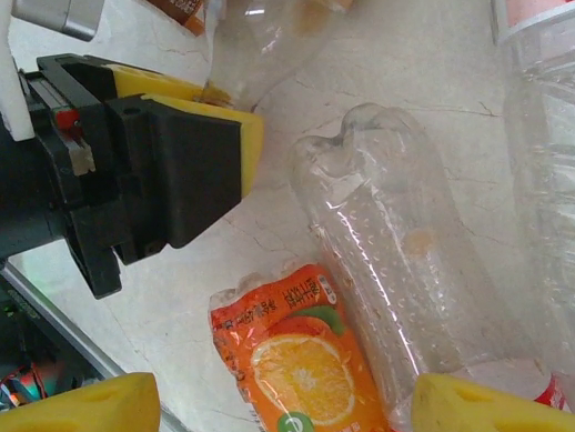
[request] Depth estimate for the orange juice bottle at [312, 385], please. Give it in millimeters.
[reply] Close to 178 millimeters.
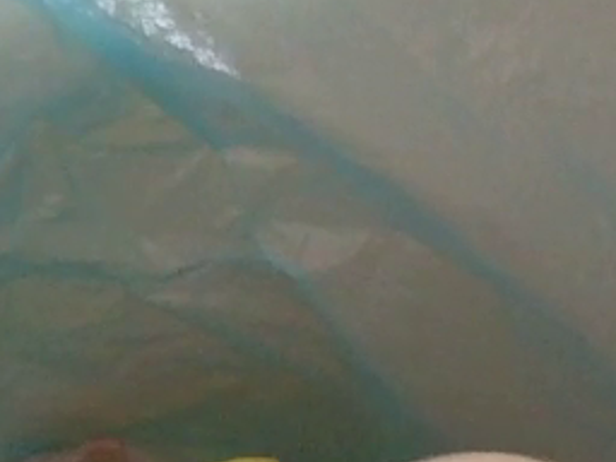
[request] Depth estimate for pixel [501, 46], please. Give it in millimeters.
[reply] Close to 129 millimeters.
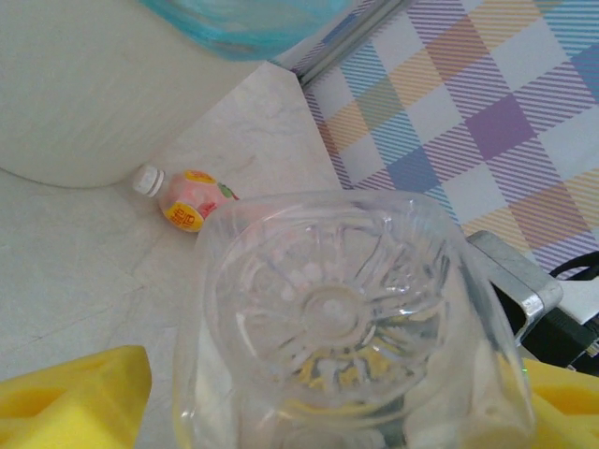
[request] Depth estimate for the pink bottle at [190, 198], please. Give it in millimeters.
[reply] Close to 379 millimeters.
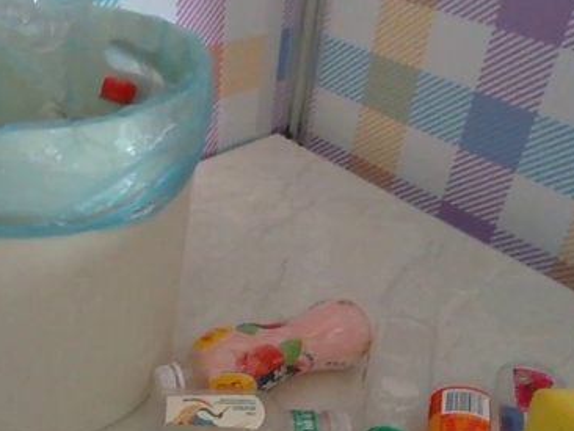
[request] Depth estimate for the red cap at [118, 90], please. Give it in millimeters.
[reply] Close to 543 millimeters.
